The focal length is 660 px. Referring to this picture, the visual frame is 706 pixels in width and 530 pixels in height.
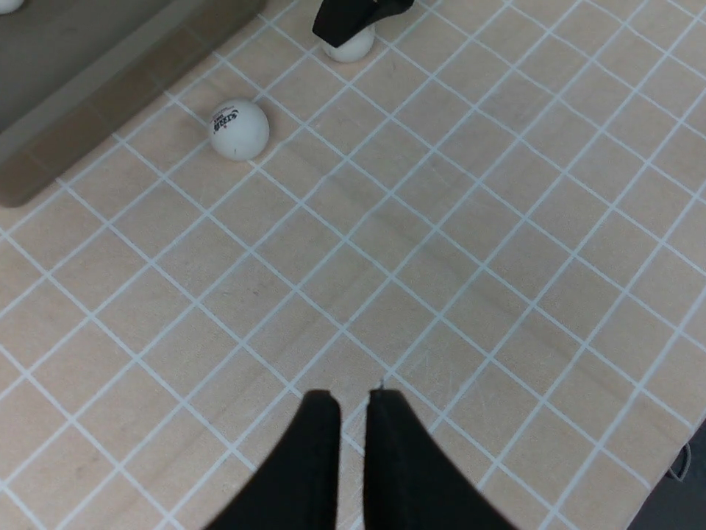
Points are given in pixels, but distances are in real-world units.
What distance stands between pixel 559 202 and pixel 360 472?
0.228m

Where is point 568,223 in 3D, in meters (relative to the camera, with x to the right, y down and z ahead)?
(0.146, -0.028, 0.455)

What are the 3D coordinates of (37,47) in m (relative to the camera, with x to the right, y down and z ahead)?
(-0.221, -0.153, 0.466)

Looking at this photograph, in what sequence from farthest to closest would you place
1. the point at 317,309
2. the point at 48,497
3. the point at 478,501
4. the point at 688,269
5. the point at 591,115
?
the point at 591,115
the point at 688,269
the point at 317,309
the point at 48,497
the point at 478,501

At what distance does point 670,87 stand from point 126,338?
43.1cm

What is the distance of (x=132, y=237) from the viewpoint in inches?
16.43

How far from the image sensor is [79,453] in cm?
36.1

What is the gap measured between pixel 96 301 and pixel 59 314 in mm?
22

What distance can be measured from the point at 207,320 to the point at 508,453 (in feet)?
0.637

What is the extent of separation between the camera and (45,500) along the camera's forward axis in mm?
349

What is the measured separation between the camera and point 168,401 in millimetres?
378

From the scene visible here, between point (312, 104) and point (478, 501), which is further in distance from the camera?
point (312, 104)

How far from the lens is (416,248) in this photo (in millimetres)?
435

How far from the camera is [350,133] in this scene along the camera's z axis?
467mm

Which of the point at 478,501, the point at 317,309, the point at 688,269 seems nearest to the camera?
the point at 478,501

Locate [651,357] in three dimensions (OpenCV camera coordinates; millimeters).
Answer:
(187, 58, 420)

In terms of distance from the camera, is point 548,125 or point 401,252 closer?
point 401,252

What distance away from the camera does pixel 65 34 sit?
0.473 m

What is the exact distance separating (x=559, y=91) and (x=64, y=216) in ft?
1.178

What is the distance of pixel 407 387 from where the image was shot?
1.300ft

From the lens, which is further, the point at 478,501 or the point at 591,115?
the point at 591,115

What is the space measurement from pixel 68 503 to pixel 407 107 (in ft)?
1.094

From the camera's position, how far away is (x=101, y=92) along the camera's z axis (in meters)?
0.361
